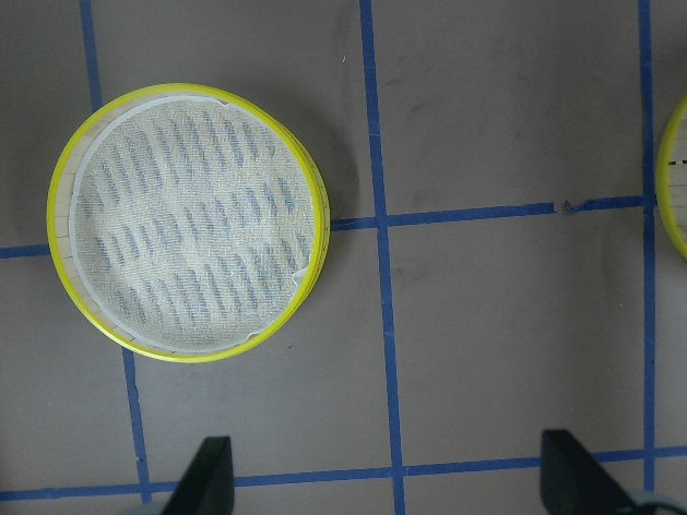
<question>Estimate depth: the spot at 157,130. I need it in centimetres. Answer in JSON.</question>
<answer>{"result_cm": 41.0}</answer>
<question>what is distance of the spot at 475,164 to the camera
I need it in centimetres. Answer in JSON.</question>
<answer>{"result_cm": 44.4}</answer>
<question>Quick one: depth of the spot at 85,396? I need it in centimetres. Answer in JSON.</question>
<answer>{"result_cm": 48.2}</answer>
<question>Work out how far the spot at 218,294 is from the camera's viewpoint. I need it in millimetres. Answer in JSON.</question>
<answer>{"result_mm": 429}</answer>
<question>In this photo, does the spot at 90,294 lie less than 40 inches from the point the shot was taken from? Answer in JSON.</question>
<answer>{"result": true}</answer>
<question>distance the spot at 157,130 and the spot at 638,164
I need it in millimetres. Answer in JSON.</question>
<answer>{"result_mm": 412}</answer>
